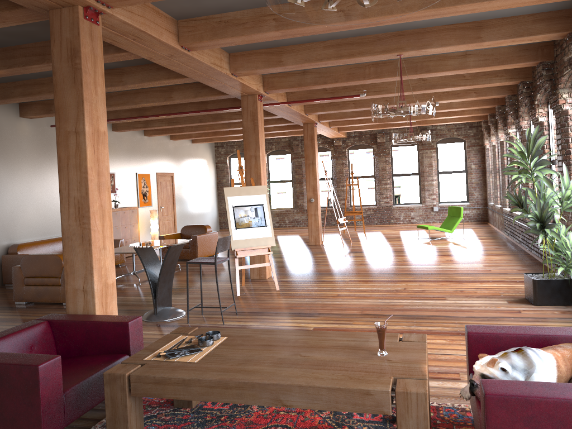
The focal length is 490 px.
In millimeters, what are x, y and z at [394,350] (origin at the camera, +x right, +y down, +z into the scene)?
(633, 926, 2884)

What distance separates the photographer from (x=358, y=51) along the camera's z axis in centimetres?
629

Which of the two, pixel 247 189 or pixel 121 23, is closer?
pixel 121 23

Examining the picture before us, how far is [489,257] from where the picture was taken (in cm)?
926

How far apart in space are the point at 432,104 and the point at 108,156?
12.6 ft

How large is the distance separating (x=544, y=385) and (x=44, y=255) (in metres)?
6.75

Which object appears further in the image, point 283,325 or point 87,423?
point 283,325

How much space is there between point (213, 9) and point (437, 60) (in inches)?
150

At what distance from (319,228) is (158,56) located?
7643mm

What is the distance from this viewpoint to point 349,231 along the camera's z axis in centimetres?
1558

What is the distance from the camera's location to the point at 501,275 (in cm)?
756

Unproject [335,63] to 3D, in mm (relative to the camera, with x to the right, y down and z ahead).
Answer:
(664, -1695, 6569)

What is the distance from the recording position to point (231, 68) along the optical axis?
6760 mm

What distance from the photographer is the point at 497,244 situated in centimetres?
1098

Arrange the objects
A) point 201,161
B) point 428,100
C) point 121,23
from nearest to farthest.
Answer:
1. point 121,23
2. point 428,100
3. point 201,161

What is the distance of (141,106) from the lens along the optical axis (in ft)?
29.6

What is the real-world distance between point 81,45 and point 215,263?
8.97ft

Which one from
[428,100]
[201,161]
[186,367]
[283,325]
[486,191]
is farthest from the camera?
[201,161]

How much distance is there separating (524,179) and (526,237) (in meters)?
4.82

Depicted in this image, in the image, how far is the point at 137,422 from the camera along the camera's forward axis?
2.81 metres

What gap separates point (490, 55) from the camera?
7230mm

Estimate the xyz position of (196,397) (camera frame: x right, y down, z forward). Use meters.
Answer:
(-0.47, 1.09, 2.62)
